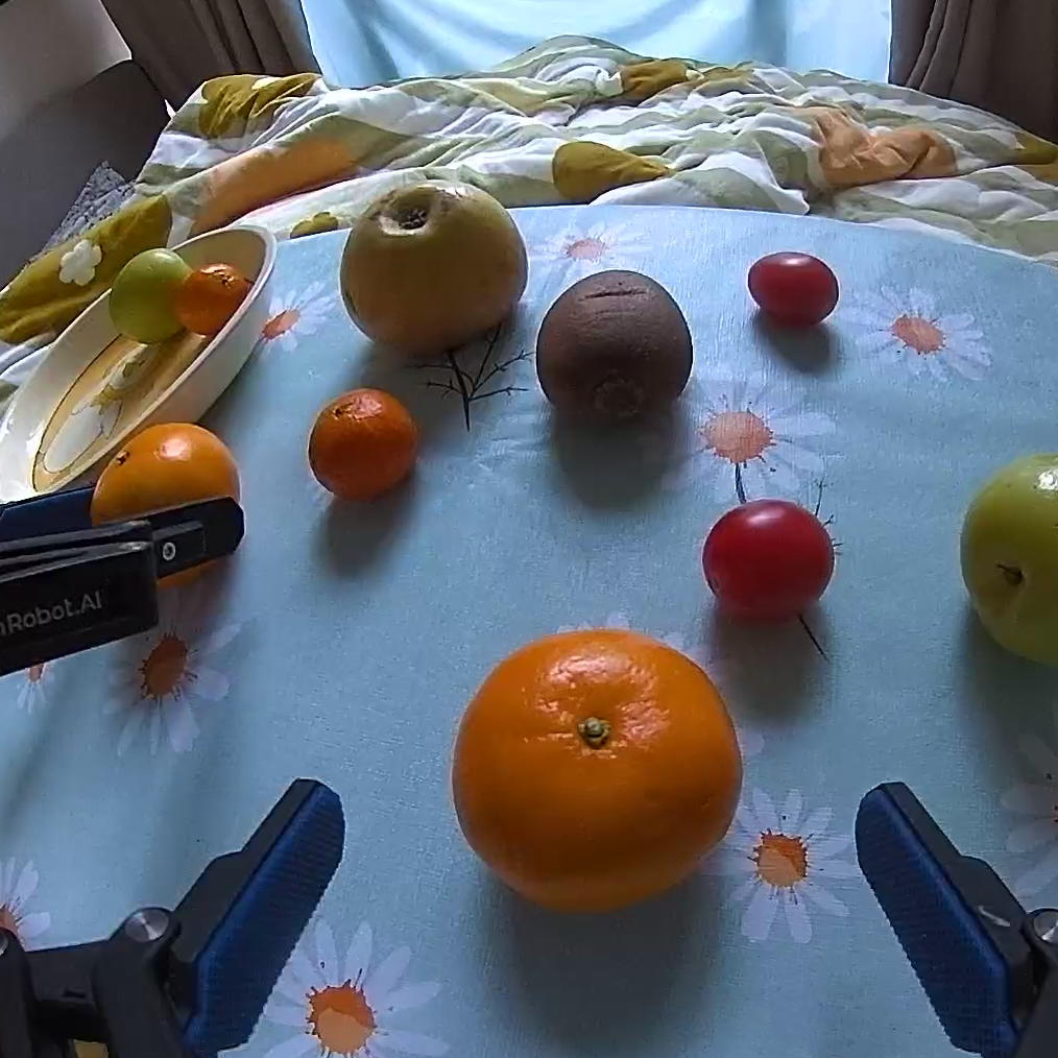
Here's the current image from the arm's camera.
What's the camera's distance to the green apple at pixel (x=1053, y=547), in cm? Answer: 11.5 cm
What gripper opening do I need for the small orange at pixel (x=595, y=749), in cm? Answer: 5.5 cm
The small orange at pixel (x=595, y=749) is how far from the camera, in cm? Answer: 11.0 cm
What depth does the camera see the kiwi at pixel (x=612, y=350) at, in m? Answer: 0.175 m
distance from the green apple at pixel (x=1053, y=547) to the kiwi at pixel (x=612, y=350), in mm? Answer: 129 mm
